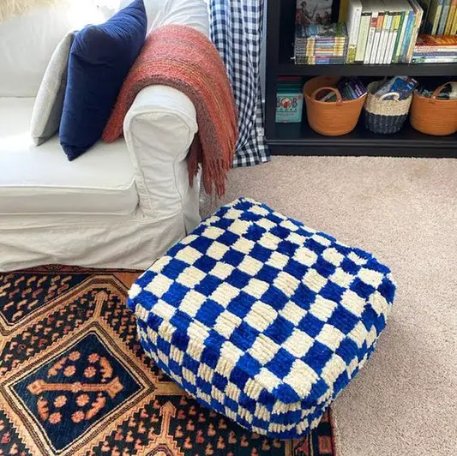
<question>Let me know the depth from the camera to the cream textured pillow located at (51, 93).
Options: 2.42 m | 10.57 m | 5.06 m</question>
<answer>2.42 m</answer>
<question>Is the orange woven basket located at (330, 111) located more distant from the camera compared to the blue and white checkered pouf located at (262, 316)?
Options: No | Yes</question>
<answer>Yes</answer>
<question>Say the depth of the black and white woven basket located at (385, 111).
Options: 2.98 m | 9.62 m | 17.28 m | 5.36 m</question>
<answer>2.98 m</answer>
